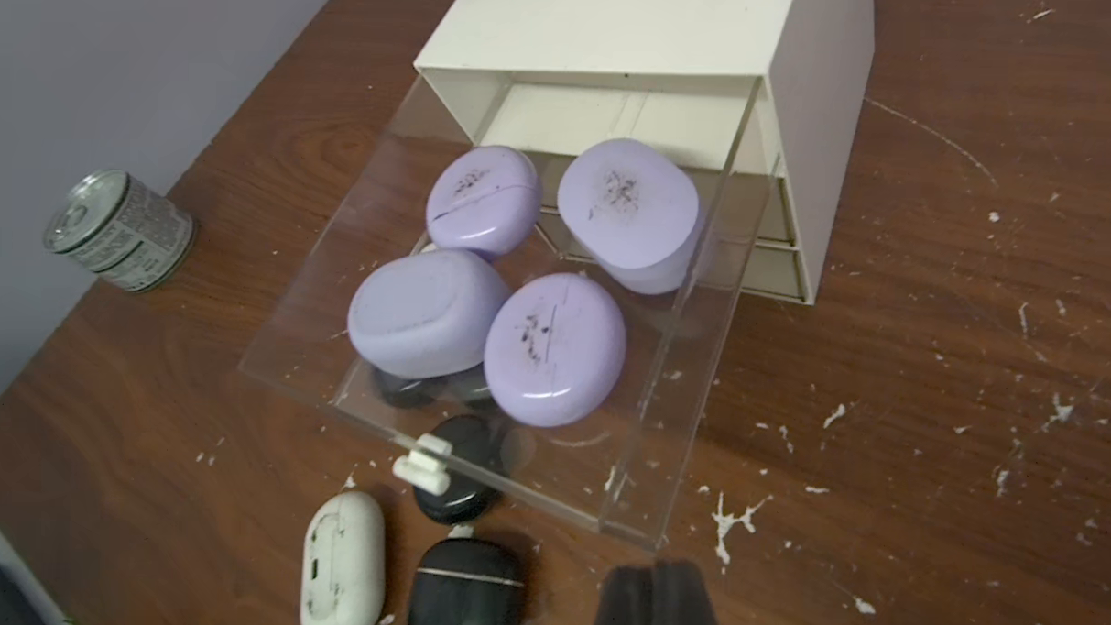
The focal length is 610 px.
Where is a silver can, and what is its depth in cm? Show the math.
Position in the image: (118, 228)
Opposite edges: (67, 198), (175, 267)
Size in pixels = √((175 - 67)² + (267 - 198)²) = 128 px
Physical size ≈ 10.1 cm
Depth = focal length × physical size / size in pixels = 610 × 10.1 / 128 = 48.1 cm
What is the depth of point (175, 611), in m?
0.350
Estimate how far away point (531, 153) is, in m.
0.286
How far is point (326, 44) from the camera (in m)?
0.664
